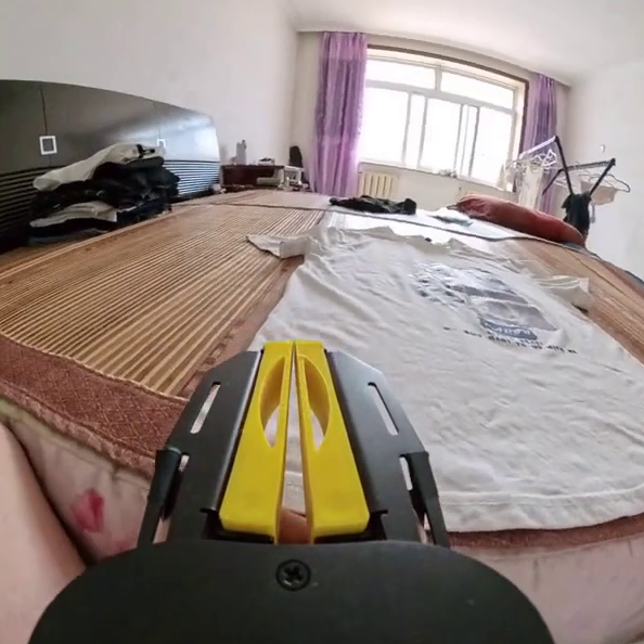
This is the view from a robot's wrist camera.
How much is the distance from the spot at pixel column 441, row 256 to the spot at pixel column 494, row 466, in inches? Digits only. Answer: 26.4
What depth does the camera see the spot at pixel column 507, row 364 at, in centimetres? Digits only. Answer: 32.7
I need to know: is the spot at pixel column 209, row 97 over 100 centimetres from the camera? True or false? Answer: True
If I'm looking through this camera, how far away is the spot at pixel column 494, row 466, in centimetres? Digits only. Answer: 19.1
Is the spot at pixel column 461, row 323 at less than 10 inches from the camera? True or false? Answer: False
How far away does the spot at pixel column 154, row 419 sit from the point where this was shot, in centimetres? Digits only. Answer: 19.8
